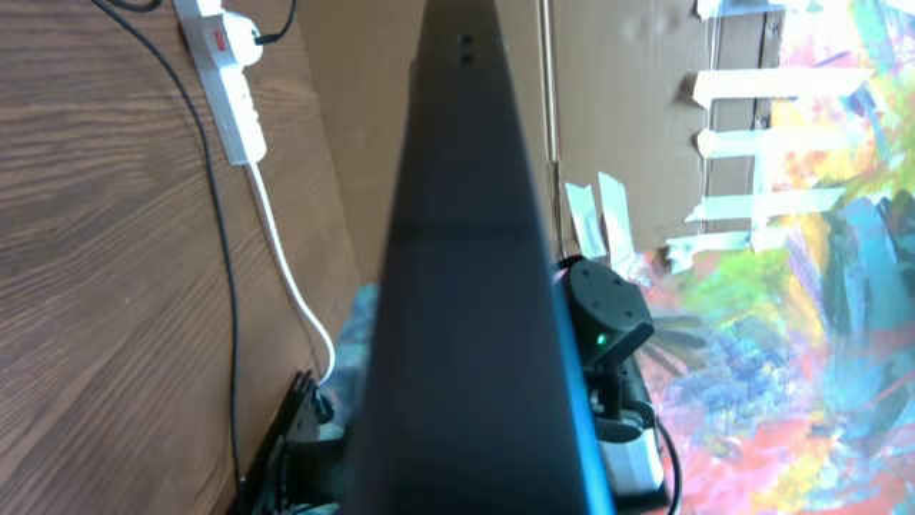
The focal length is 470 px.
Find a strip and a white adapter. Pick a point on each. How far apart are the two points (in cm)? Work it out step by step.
Strip: at (769, 83), depth ≈ 89.2 cm
White adapter: at (220, 33), depth ≈ 45.4 cm
Offset in the image plane ≈ 84.6 cm
Depth offset = 89.2 − 45.4 = 43.8 cm
Straight-line distance = √(offset in the image plane² + depth offset²) = √(84.6² + 43.8²) = 95.3 cm
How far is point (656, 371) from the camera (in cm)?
117.3
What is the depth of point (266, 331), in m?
0.558
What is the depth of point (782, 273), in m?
1.067
